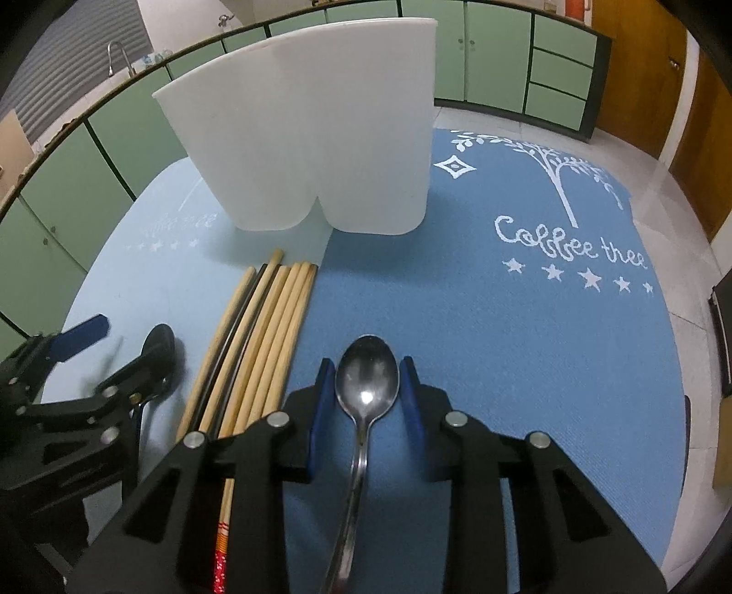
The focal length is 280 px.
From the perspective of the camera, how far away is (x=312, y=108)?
99 millimetres

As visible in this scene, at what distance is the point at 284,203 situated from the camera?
0.164 m

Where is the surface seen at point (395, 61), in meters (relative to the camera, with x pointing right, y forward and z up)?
(0.010, 0.076, 0.088)

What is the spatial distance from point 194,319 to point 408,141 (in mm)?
159

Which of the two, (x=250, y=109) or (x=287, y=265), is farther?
(x=287, y=265)

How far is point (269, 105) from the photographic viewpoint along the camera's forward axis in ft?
0.331

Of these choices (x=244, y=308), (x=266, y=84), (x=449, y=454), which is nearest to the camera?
(x=449, y=454)

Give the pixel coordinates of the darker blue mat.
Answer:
(526, 343)

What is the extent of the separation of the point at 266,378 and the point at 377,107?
13.2cm

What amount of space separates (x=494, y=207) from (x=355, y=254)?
10.1 cm

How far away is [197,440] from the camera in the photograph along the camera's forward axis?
6.2 cm

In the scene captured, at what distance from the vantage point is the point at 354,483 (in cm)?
9.8

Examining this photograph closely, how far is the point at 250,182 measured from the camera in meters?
0.145

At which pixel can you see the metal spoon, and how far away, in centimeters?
(366, 379), 11.7 centimeters

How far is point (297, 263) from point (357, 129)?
3.32 inches

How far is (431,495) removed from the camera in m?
0.093

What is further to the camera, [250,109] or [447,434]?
[250,109]

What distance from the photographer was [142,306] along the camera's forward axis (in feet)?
0.547

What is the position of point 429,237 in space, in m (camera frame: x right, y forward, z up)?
(0.037, 0.163, 0.037)
